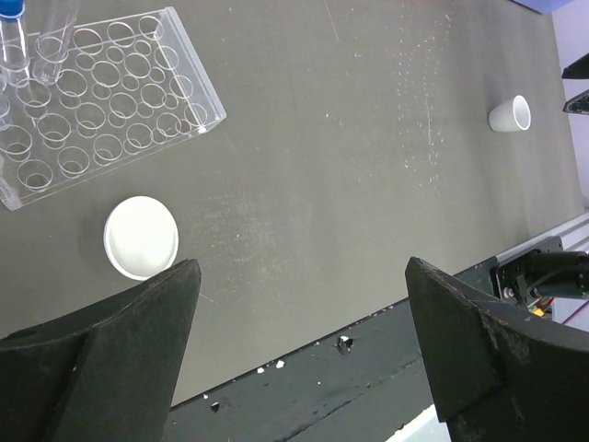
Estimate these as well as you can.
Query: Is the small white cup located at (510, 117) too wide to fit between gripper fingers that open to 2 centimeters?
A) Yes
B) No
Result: A) Yes
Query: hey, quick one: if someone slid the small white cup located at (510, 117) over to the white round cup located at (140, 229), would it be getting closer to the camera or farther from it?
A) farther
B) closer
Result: B) closer
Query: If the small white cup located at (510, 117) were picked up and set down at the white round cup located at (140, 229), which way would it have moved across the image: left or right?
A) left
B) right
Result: A) left
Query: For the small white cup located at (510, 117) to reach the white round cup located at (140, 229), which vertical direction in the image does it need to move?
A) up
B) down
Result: B) down
